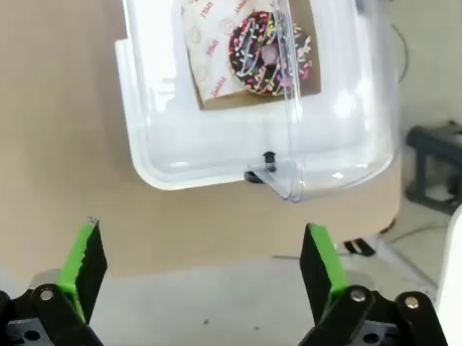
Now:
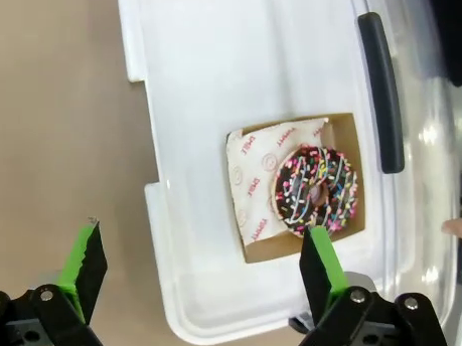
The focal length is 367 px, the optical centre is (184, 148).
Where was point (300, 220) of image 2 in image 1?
[249, 73]
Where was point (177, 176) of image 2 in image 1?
[145, 36]
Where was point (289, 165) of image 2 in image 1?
[240, 25]
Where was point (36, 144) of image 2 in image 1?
[33, 16]
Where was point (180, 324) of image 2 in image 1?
[145, 167]
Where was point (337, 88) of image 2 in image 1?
out of view
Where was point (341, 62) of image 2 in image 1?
out of view
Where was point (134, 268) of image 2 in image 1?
[108, 117]
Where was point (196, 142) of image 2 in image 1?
[162, 8]
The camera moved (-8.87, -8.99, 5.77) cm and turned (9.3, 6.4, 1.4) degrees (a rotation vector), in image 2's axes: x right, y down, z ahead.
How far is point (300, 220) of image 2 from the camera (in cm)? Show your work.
Same point in image 1: (249, 73)
Lens distortion: too large to triangulate
Depth by eye ≈ 34.4 cm
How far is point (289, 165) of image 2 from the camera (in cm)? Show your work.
Same point in image 1: (240, 25)
Lens distortion: too large to triangulate
Depth by eye ≈ 34.9 cm
